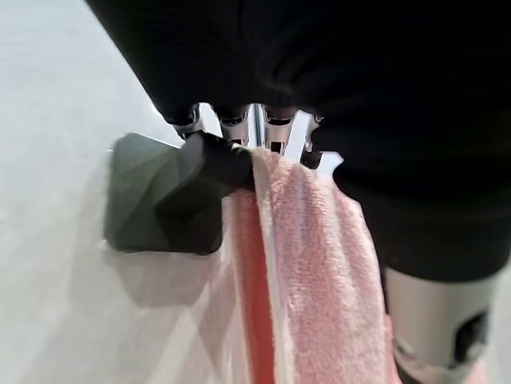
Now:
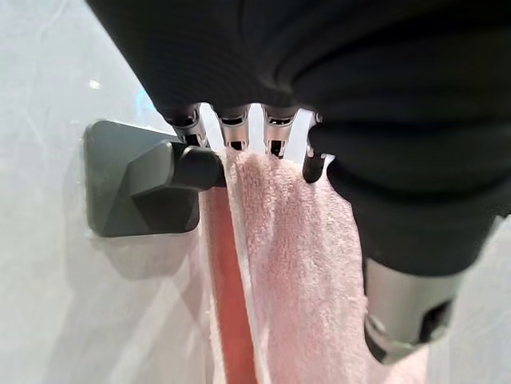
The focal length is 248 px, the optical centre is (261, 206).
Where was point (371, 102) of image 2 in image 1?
on the gripper
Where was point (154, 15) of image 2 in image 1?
on the gripper
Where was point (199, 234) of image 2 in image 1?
[221, 257]
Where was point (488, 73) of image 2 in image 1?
on the gripper
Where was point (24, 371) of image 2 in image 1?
out of view
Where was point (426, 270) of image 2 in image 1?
on the gripper
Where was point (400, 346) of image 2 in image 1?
on the gripper
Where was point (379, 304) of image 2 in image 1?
on the gripper
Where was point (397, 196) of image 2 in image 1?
on the gripper
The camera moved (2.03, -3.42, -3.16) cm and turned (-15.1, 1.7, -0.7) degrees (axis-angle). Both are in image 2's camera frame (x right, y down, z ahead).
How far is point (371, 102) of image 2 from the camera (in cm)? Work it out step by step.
Same point in image 1: it moves with the camera, so can't triangulate
Depth by eye ≈ 5.3 cm
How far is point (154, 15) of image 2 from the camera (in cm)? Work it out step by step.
Same point in image 1: it moves with the camera, so can't triangulate
Depth by eye ≈ 5.9 cm
